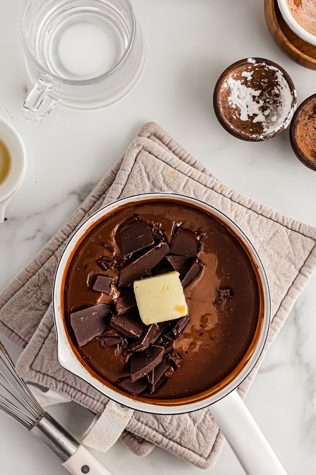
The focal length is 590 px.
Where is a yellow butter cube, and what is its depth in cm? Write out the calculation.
Location: (160, 298)
Edges: (136, 297), (185, 299)
Apparent size = √((185 - 136)² + (299 - 297)²) = 49 px
True size ≈ 3.3 cm
Depth = focal length · true size / apparent size = 590 · 3.3 / 49 = 39.7 cm
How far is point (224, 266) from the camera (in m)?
0.42
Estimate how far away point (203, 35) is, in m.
0.54
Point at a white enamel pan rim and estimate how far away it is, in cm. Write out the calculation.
Location: (106, 390)
Edges: (58, 264), (253, 365)
Apparent size = √((253 - 58)² + (365 - 264)²) = 220 px
True size ≈ 15.5 cm
Depth = focal length · true size / apparent size = 590 · 15.5 / 220 = 41.6 cm
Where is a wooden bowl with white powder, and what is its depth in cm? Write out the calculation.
Location: (254, 99)
Edges: (232, 135), (277, 64)
Apparent size = √((277 - 232)² + (135 - 64)²) = 84 px
True size ≈ 7.3 cm
Depth = focal length · true size / apparent size = 590 · 7.3 / 84 = 51.3 cm
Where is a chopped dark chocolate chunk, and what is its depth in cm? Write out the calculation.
Location: (142, 264)
Edges: (118, 283), (167, 244)
Apparent size = √((167 - 118)² + (283 - 244)²) = 63 px
True size ≈ 4.4 cm
Depth = focal length · true size / apparent size = 590 · 4.4 / 63 = 41.2 cm
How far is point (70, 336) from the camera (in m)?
0.42
